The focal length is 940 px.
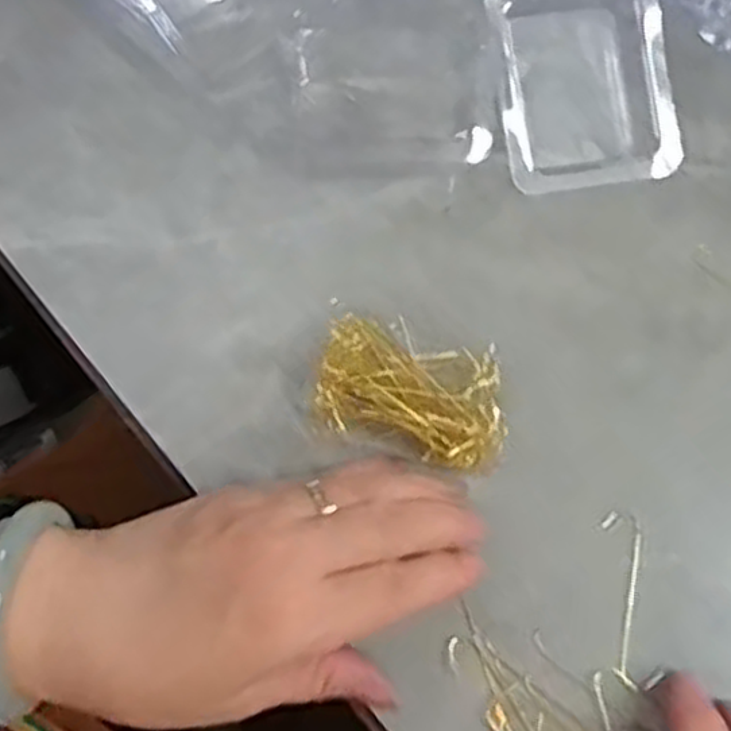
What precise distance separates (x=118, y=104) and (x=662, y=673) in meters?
0.321

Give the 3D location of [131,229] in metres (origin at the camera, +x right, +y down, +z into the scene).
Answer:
(-0.101, -0.059, 0.396)

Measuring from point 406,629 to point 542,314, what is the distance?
137mm

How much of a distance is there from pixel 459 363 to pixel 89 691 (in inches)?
6.91

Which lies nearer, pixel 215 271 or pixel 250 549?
pixel 250 549

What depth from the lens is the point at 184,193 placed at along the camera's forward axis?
400 mm

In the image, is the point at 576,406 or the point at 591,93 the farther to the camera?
the point at 591,93

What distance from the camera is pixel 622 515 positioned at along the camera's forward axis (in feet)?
1.246

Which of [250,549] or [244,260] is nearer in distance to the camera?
[250,549]

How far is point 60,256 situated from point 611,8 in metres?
0.270

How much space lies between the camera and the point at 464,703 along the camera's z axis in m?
0.355

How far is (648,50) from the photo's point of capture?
42.1 cm

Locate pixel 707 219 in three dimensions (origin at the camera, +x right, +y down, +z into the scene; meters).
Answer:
(0.149, -0.065, 0.422)

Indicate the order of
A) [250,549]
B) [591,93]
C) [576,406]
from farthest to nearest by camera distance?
1. [591,93]
2. [576,406]
3. [250,549]

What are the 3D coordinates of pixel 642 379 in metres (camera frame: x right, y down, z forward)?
(0.112, 0.005, 0.396)

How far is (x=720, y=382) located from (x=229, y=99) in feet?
0.789

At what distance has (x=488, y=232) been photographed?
409 mm

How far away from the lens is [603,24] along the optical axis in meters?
0.425

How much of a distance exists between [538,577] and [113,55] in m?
0.289

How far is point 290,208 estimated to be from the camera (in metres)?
0.402

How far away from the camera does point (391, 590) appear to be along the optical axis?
324 mm

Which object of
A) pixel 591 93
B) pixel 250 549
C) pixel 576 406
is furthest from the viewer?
pixel 591 93

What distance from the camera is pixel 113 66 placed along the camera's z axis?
41.4 cm
